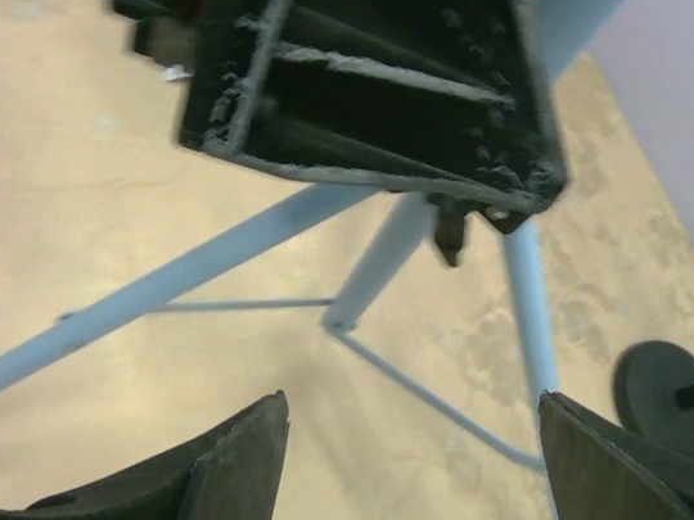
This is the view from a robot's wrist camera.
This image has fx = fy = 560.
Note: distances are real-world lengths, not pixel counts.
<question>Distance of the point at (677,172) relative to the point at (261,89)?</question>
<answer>58.6 cm</answer>
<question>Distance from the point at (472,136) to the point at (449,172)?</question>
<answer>Best guess: 1.0 cm.</answer>
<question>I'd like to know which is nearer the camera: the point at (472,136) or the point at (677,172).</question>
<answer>The point at (472,136) is closer to the camera.</answer>
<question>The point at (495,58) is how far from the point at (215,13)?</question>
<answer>Estimated: 5.2 cm.</answer>
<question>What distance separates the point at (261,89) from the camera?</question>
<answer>Approximately 9.7 cm.</answer>
